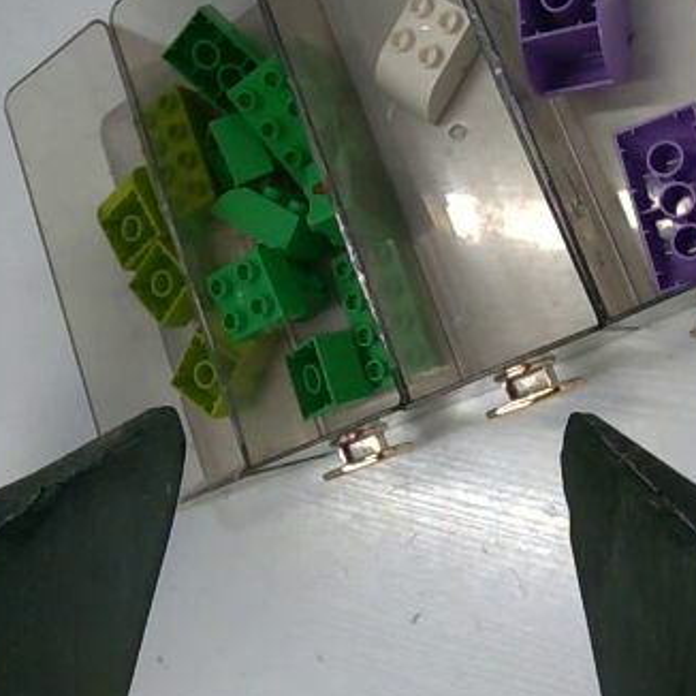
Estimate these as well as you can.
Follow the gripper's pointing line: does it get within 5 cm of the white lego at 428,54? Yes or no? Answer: No.
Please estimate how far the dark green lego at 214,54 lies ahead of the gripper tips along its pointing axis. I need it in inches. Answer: 11.1 in.
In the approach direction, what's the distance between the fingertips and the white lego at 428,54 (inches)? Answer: 9.2 in.
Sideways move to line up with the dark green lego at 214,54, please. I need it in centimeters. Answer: 8.7 cm to the left.
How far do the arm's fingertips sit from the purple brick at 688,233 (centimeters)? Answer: 20.3 cm.
